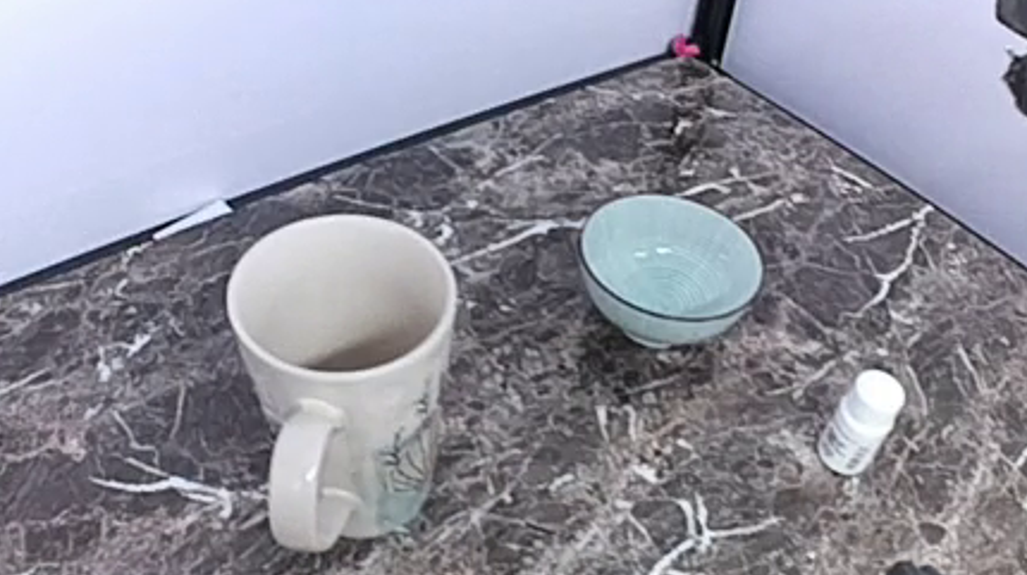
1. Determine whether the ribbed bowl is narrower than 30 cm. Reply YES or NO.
YES
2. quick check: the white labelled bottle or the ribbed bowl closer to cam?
white labelled bottle
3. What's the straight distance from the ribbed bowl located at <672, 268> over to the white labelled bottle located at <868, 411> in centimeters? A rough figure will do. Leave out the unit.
16
